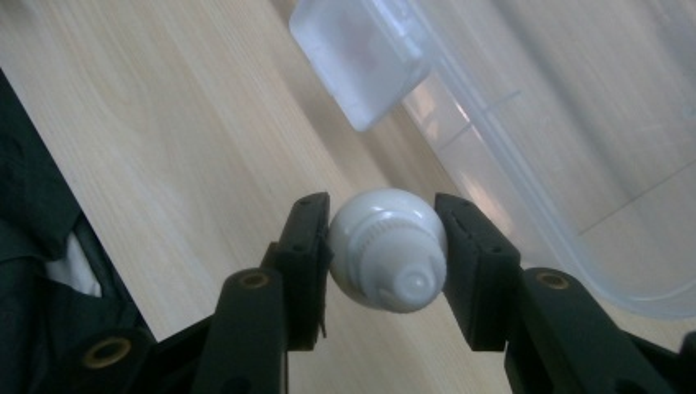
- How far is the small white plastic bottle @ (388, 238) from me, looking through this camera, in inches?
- 3.0 inches
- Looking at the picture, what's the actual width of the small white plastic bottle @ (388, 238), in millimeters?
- 27 millimeters
